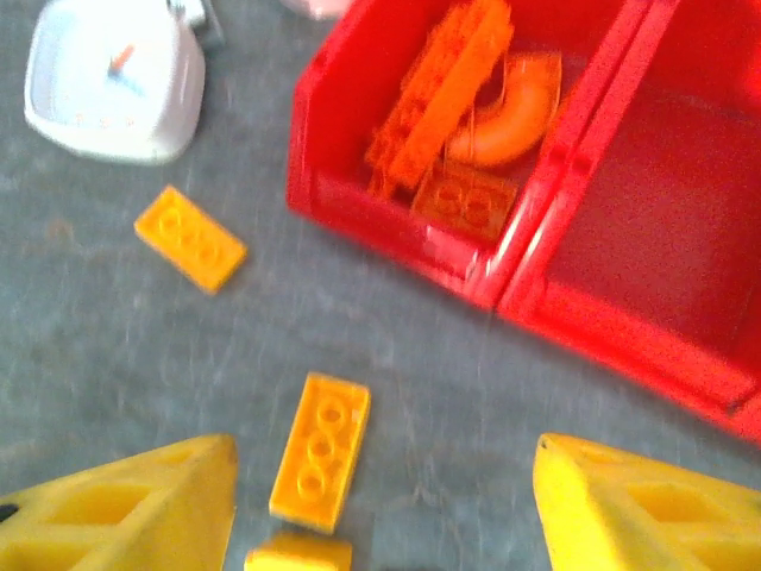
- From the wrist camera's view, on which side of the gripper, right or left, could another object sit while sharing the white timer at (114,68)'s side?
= left
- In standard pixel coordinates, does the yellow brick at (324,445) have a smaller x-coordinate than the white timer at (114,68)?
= no
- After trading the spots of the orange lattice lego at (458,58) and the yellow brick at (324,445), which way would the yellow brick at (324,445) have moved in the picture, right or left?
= right
